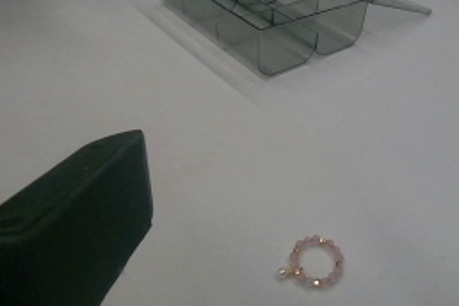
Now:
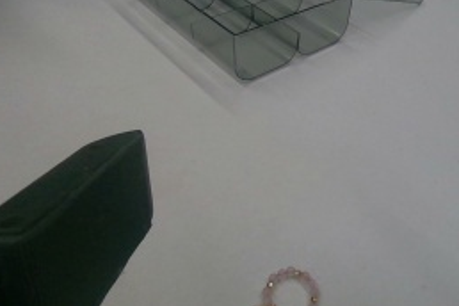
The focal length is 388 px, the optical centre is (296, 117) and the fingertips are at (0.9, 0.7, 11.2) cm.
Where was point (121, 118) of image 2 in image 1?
[149, 107]
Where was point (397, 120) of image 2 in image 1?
[411, 114]
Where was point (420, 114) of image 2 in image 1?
[433, 110]
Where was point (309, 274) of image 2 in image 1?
[333, 242]
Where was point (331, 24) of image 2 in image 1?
[346, 28]
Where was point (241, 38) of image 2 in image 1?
[264, 34]
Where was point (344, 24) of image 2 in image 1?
[358, 28]
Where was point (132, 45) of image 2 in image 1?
[159, 44]
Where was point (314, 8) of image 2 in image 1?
[331, 10]
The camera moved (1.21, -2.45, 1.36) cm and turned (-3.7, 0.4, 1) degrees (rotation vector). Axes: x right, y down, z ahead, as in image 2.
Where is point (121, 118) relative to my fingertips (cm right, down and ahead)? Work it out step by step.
Match in image 1: (149, 107)
Lens distortion: small
With the camera's turn undone = (149, 107) rotated by (3.7, -0.4, -1) degrees = (145, 84)
Shift in y = 84 - 118 = -34 px
Pixels from centre = 84 - 117 = -33 px
Depth = (focal length * move down - pixels from centre * move ahead) / shift = (388 * (-2.45) - (-33) * 1.36) / (-34) = (-950.6 - (-44.88)) / (-34) = -905.72 / (-34) = 26.6 cm
Right of the camera = (x - centre x) * depth / focal length = (121 - 296) * 26.6 / 388 = -12.0 cm
Down from the camera = (y - centre y) * depth / focal length = (118 - 117) * 26.6 / 388 = 0.1 cm
Offset = (right, down, depth) - fingertips = (-12.0, 0.1, 26.6) - (0.9, 0.7, 11.2) = (-12.9, -0.6, 15.4) cm
Between the fingers? no
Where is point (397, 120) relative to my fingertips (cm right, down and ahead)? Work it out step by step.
Match in image 1: (411, 114)
Lens distortion: small
With the camera's turn undone = (411, 114) rotated by (3.7, -0.4, -1) degrees = (408, 87)
Shift in y = 87 - 120 = -33 px
Pixels from centre = 87 - 117 = -30 px
Depth = (focal length * move down - pixels from centre * move ahead) / shift = (388 * (-2.45) - (-30) * 1.36) / (-33) = (-950.6 - (-40.8)) / (-33) = -909.8 / (-33) = 27.6 cm
Right of the camera = (x - centre x) * depth / focal length = (397 - 296) * 27.6 / 388 = 7.2 cm
Down from the camera = (y - centre y) * depth / focal length = (120 - 117) * 27.6 / 388 = 0.2 cm
Offset = (right, down, depth) - fingertips = (7.2, 0.2, 27.6) - (0.9, 0.7, 11.2) = (6.3, -0.5, 16.4) cm
Between the fingers? no
